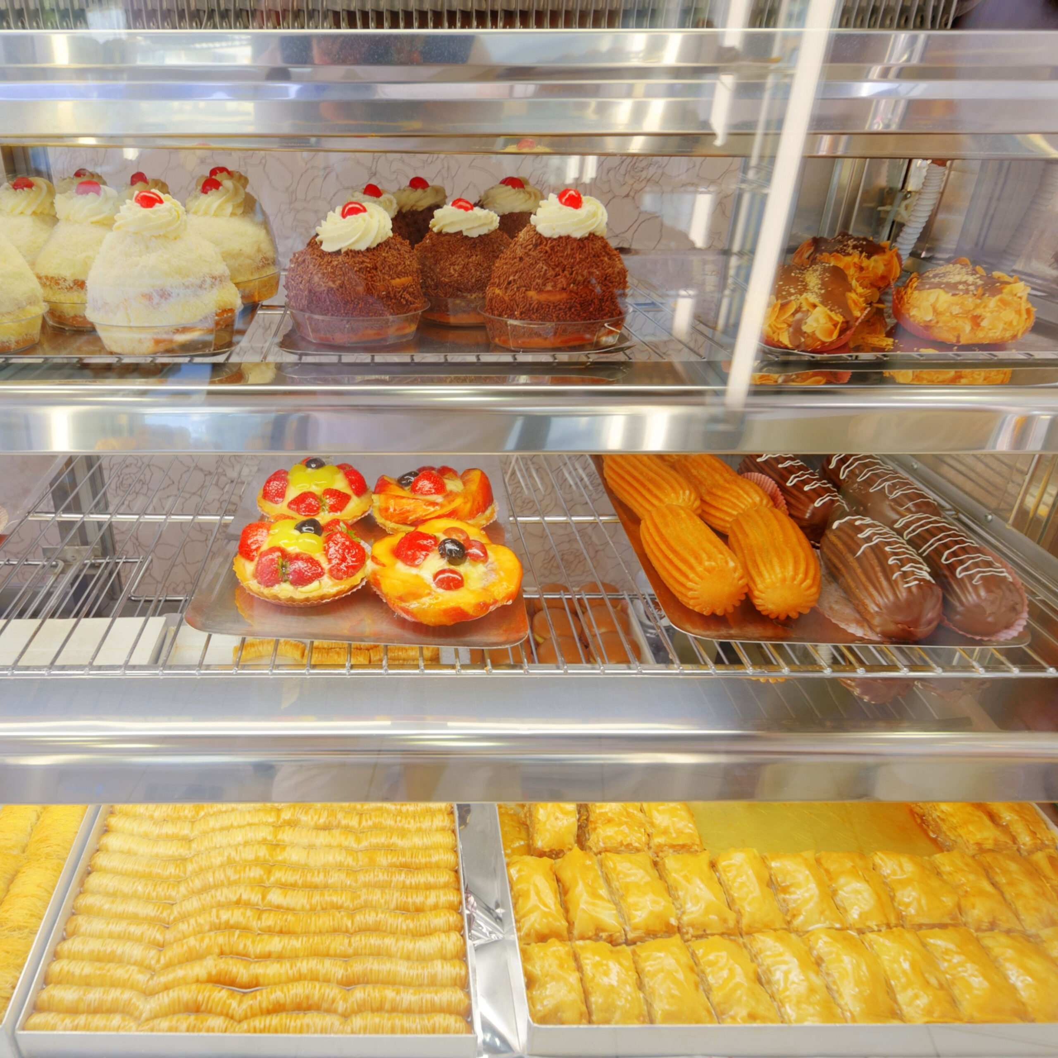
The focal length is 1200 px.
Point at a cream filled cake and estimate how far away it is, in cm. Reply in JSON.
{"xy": [158, 280], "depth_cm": 66.5}
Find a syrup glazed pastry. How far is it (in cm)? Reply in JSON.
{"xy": [444, 573], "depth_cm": 76.4}
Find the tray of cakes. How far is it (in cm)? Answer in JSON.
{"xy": [811, 551], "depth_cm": 79.8}
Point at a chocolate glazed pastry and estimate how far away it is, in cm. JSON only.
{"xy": [968, 578], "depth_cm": 76.2}
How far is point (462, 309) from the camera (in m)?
0.75
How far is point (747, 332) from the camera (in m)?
0.66
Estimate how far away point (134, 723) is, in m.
0.69
